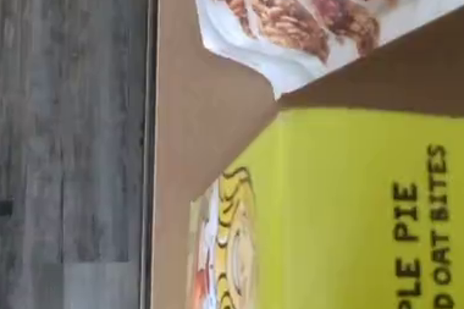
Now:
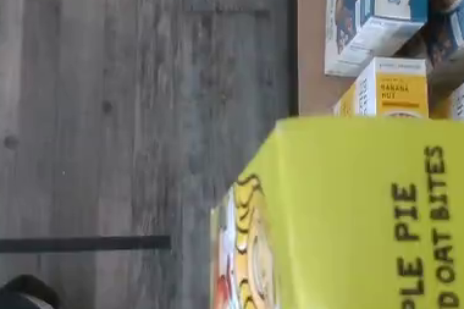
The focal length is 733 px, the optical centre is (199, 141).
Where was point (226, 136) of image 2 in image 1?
[77, 95]
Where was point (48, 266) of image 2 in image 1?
out of view
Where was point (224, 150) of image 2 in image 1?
[73, 111]
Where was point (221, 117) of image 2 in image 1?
[72, 76]
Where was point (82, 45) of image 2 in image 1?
out of view
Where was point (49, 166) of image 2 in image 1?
out of view
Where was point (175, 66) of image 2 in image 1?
[23, 20]
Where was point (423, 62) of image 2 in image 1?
hidden
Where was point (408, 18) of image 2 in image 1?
out of view
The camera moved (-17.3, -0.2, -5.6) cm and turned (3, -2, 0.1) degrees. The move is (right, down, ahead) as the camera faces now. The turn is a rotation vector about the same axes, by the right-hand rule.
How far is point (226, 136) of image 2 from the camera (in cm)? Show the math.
Same point in image 1: (77, 95)
Lens distortion: small
Corrected for the turn = (77, 95) rotated by (-3, 2, -0.1) degrees = (103, 134)
Disparity in x = 103 - 226 = -123 px
Pixels from centre = 103 - 199 = -96 px
Depth = (focal length · move right - pixels from centre · move ahead) / disparity = (733 · (-17.3) - (-96) · (-5.6)) / (-123) = (-12680.9 - 537.6) / (-123) = -13218.5 / (-123) = 107.5 cm
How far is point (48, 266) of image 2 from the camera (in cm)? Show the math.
Same point in image 1: out of view, so can't triangulate
Depth by eye ≈ 101.7 cm
